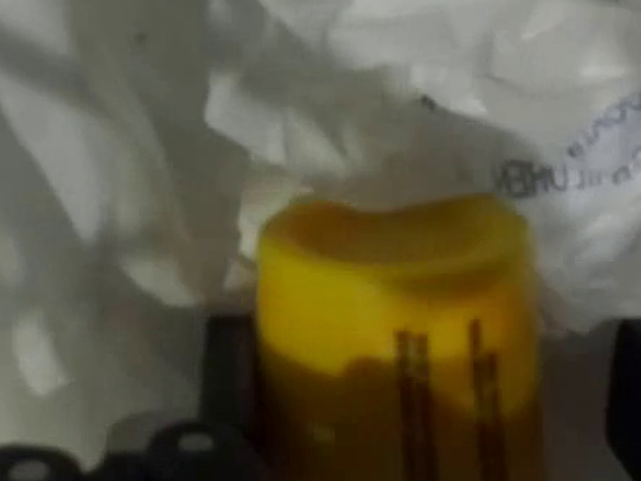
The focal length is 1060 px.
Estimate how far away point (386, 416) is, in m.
0.131
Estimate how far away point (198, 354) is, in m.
0.150
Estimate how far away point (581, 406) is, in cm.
16.6
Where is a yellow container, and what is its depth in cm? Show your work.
Location: (399, 289)
Opposite edges: (263, 412), (537, 398)
Size in the image = √((537 - 263)² + (412 - 398)²) = 274 px
Real size ≈ 3.5 cm
Depth = focal length · real size / size in the image = 1060 · 3.5 / 274 = 13.5 cm
